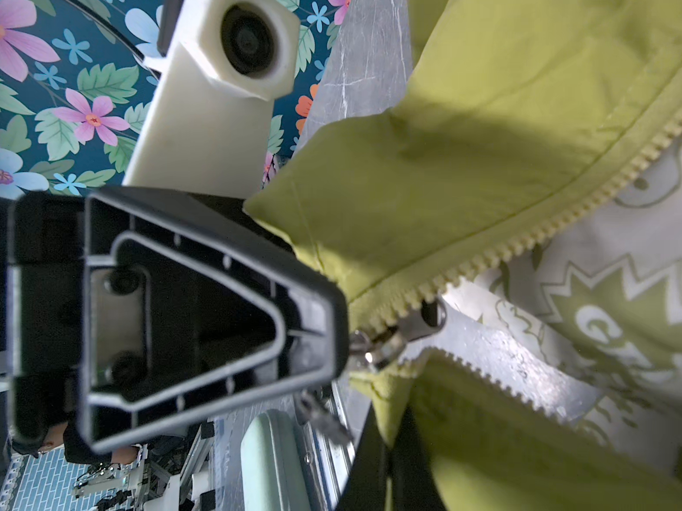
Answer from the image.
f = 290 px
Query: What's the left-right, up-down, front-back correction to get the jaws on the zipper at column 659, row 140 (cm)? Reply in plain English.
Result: 7.3 centimetres to the right, 7.5 centimetres up and 1.7 centimetres forward in the gripper frame.
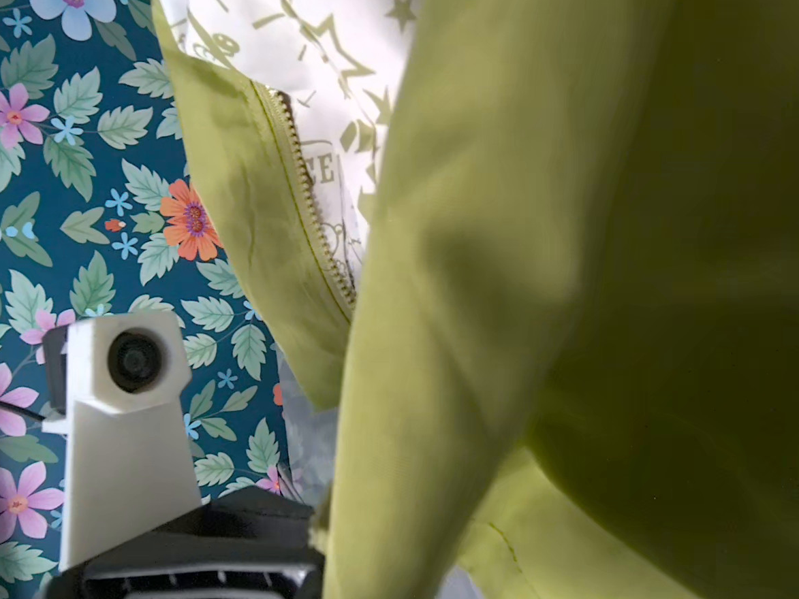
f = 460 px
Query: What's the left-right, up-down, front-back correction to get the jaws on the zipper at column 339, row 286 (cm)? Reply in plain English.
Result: 0.2 centimetres to the left, 0.9 centimetres up and 13.5 centimetres forward in the gripper frame.
